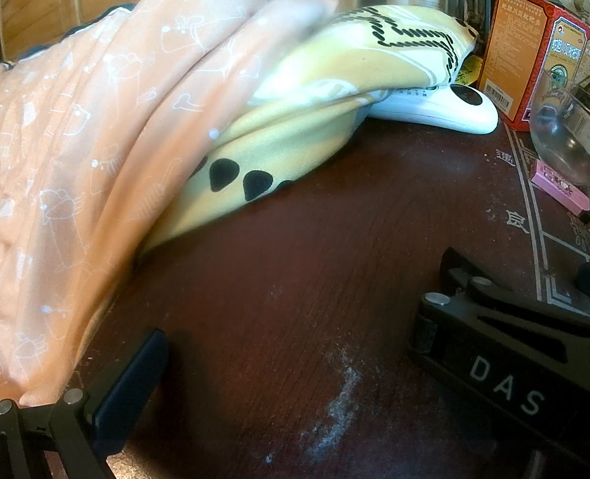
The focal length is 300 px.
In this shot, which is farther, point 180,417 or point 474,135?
point 474,135

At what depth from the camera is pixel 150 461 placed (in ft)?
0.278

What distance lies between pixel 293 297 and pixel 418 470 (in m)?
0.091

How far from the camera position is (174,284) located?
13.4 cm

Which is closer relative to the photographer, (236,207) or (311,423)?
(311,423)

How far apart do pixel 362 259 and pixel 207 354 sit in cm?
8.3

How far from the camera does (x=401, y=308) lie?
4.97 inches

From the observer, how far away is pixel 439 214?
0.528ft

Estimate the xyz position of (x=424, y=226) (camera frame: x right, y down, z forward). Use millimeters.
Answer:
(72, -7, 155)

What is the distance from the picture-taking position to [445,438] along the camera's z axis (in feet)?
0.291

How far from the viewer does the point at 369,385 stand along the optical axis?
10.6 cm

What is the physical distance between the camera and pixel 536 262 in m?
0.139

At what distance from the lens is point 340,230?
153mm

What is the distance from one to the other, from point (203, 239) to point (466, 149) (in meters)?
0.205

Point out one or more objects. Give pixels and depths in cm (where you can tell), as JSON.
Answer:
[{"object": "peach garment", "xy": [69, 164]}, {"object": "yellow garment", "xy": [298, 106]}, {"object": "dark wooden table", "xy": [298, 262], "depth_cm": 14.1}]

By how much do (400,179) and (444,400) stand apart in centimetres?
13.1

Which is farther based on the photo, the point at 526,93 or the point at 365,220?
the point at 526,93

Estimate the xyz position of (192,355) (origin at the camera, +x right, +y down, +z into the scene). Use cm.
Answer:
(-4.3, 4.8, 11.4)
